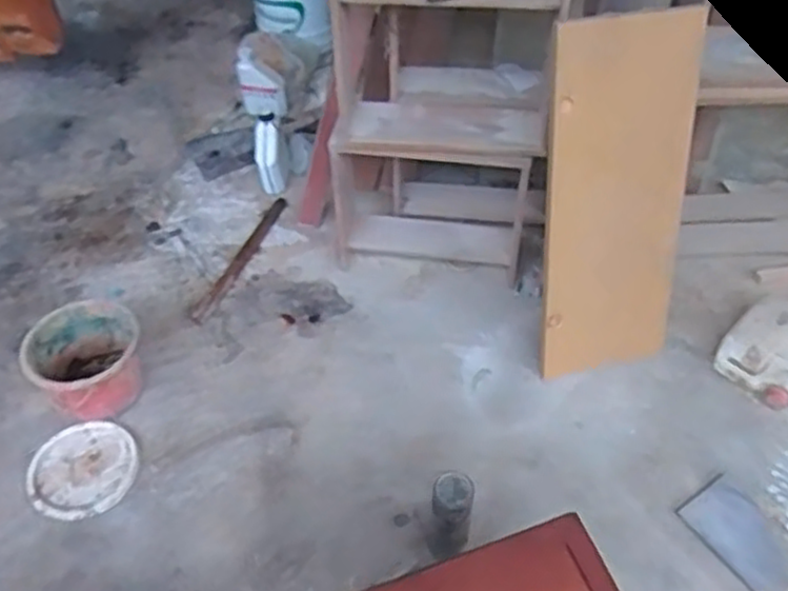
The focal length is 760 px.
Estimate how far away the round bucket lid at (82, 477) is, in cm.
146.2
